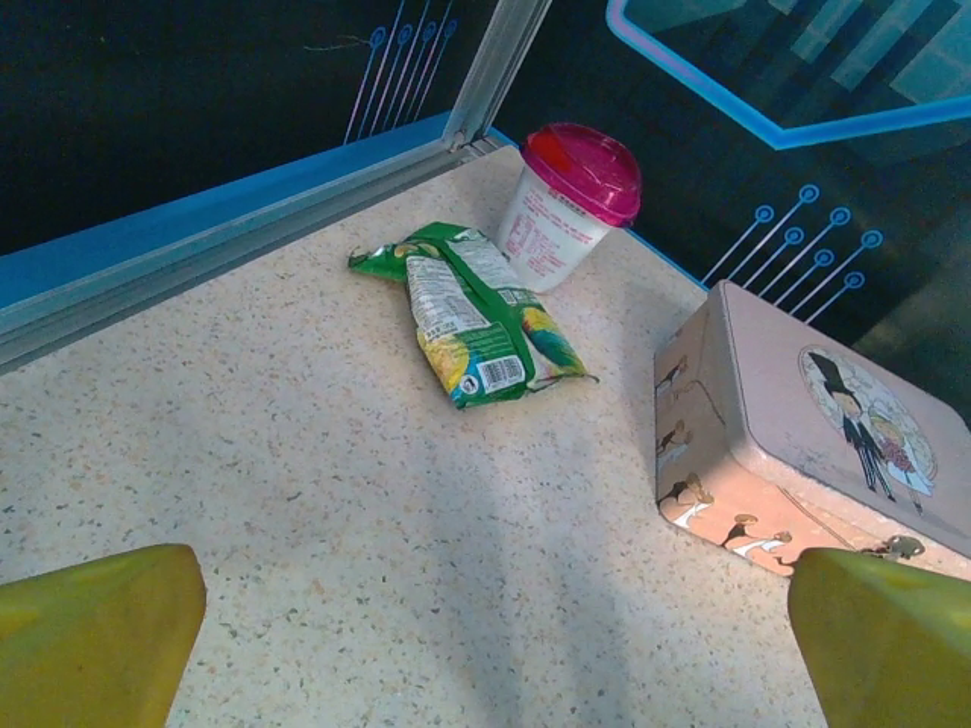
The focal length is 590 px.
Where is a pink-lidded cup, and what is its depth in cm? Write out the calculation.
Pixel: (578, 190)
Edges: (500, 247), (620, 144)
Size in the image = √((620 - 500)² + (247 - 144)²) = 158 px
Actual size ≈ 11.8 cm
Depth = focal length · actual size / size in the image = 590 · 11.8 / 158 = 44.1 cm
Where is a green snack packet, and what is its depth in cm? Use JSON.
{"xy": [493, 348], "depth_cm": 36.4}
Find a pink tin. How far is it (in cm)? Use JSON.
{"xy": [797, 446], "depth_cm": 34.4}
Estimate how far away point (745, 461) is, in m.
0.329
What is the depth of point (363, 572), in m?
0.275
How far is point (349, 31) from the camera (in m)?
0.421
